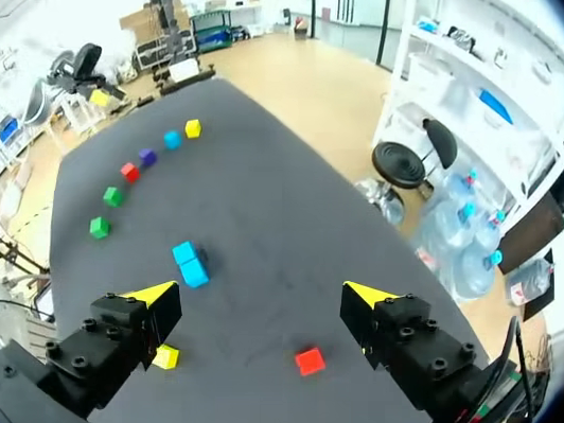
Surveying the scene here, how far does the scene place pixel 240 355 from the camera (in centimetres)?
26.3

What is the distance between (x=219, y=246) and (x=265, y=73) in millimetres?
2535

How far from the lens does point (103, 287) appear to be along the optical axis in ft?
0.976

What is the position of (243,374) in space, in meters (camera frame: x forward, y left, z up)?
(0.247, 0.050, -0.227)

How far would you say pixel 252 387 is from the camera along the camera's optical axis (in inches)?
9.32

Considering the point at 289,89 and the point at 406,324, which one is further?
the point at 289,89

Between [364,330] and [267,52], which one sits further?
[267,52]

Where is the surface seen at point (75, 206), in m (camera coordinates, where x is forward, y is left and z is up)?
(0.393, 0.526, 0.010)

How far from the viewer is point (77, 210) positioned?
1.265 ft

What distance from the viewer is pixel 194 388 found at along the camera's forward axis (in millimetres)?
227

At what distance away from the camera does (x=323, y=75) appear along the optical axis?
2250mm

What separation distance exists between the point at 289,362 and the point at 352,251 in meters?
0.198

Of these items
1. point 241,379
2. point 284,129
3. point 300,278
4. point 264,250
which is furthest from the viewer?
point 284,129

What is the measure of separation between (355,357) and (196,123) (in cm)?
58.1

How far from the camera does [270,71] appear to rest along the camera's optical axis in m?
2.303

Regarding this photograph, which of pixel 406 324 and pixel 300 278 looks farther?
pixel 300 278

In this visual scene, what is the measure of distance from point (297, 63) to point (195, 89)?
7.914 feet

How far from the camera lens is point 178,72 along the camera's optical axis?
2019 mm

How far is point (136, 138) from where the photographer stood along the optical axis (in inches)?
20.51

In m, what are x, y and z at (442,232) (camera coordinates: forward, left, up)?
(0.799, -0.708, -0.096)

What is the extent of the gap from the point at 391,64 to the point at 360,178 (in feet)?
7.675

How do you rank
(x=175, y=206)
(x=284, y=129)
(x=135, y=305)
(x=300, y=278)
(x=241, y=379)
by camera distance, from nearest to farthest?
(x=135, y=305) → (x=241, y=379) → (x=300, y=278) → (x=175, y=206) → (x=284, y=129)

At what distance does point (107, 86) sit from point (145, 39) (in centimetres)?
345.3
